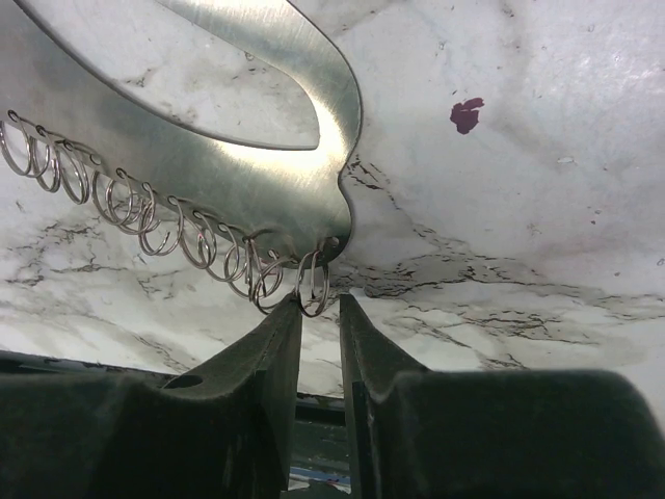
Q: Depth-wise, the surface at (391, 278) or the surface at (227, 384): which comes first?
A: the surface at (227, 384)
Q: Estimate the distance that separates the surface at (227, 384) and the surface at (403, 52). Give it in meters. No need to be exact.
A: 0.09 meters
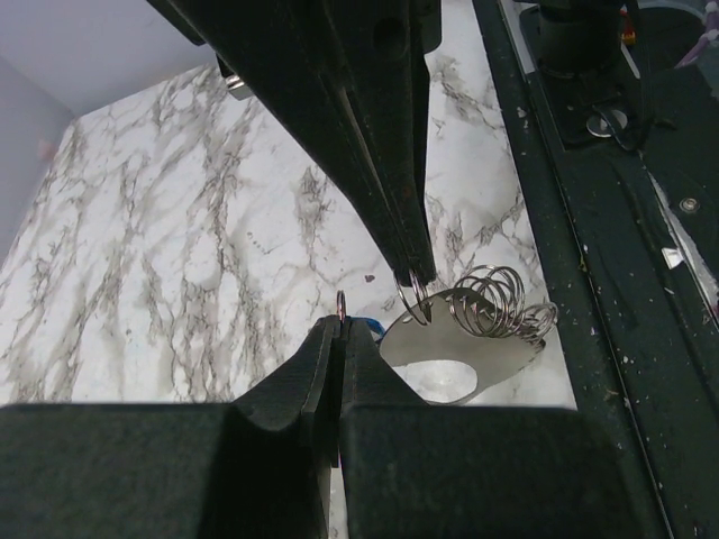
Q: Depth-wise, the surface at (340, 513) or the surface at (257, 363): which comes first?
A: the surface at (340, 513)
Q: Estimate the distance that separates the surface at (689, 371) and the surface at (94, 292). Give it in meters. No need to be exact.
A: 0.58 meters
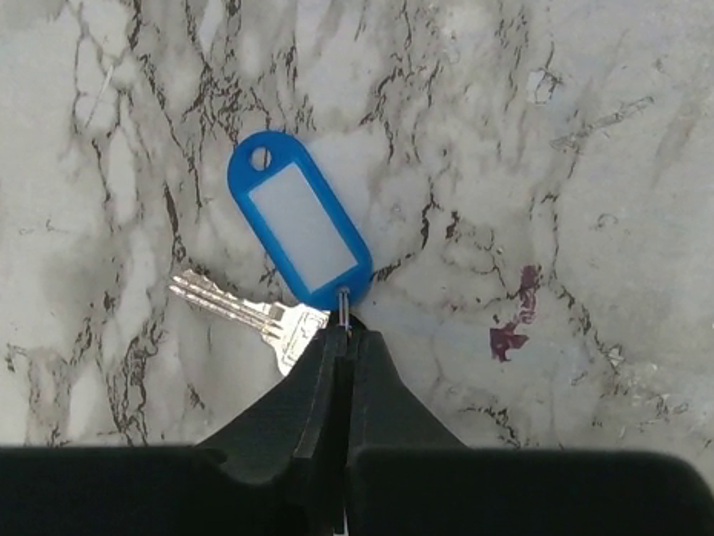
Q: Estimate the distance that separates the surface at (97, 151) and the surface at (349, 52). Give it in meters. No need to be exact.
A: 0.07 meters
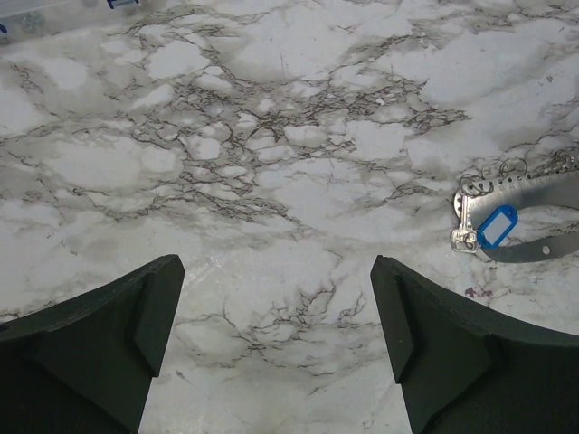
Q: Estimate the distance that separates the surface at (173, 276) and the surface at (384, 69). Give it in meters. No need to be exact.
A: 0.31 meters
